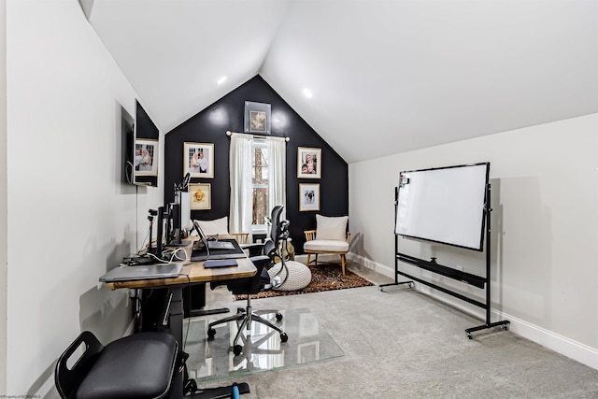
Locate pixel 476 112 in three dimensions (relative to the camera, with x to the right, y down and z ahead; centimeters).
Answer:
(174, -85, 275)

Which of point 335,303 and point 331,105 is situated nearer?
point 335,303

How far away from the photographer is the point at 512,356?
2191mm

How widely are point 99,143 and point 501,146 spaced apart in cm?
337

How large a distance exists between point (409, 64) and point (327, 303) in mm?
2685

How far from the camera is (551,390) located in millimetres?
1808

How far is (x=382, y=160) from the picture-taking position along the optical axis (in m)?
4.59

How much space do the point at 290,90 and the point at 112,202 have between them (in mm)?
3462

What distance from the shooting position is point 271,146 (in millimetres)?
5023

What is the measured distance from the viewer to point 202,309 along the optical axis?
3076mm

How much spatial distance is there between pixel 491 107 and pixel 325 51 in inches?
72.2

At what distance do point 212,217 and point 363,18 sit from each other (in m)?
3.58

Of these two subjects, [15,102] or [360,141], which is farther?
[360,141]

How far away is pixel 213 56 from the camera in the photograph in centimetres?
283

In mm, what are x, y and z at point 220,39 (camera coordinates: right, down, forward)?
(-729, -1476, 2590)

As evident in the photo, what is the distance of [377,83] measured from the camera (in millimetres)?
3213

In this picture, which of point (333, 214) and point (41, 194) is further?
point (333, 214)

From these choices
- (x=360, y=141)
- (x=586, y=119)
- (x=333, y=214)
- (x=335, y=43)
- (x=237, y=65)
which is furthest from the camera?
(x=333, y=214)

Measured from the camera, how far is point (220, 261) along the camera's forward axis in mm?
1879

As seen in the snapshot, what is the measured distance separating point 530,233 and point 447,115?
4.57 ft

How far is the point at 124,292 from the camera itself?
2236 mm

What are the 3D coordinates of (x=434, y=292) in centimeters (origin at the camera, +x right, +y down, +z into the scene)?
(170, 116, 353)

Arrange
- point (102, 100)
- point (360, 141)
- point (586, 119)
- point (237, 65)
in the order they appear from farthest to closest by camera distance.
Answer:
point (360, 141) → point (237, 65) → point (586, 119) → point (102, 100)
